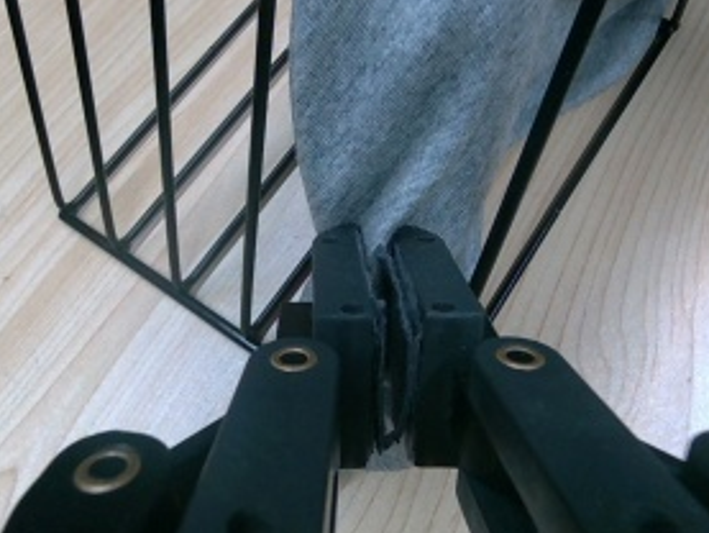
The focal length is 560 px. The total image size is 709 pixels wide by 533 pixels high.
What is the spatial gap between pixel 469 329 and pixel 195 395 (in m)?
0.13

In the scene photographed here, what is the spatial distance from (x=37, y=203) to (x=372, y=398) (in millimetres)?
193

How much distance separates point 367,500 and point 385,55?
0.404 feet

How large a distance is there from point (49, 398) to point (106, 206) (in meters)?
0.07

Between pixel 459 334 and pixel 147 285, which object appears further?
pixel 147 285

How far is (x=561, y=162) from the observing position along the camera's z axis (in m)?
0.20

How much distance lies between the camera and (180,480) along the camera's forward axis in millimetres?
62

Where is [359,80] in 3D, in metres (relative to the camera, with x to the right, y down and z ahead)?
(0.001, -0.037, 0.113)

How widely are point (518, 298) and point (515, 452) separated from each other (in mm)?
127

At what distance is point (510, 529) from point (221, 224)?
0.526 feet

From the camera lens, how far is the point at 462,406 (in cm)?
8.5

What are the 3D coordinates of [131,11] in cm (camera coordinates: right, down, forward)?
(-10.6, -12.1, 26.1)

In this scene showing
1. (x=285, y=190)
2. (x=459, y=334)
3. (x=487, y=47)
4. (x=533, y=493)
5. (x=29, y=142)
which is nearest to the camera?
(x=533, y=493)

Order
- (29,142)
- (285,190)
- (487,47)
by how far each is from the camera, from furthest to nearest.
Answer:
(29,142) → (285,190) → (487,47)

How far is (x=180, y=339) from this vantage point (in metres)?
0.19

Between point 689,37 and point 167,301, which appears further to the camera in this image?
point 689,37

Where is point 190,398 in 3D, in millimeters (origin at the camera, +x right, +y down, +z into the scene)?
(-55, 44, 182)

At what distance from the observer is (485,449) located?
78mm

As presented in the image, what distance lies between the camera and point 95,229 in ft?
0.70

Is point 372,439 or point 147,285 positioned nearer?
point 372,439

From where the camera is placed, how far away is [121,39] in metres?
0.26

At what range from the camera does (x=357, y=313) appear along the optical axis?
0.09 m

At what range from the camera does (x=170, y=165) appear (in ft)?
0.54
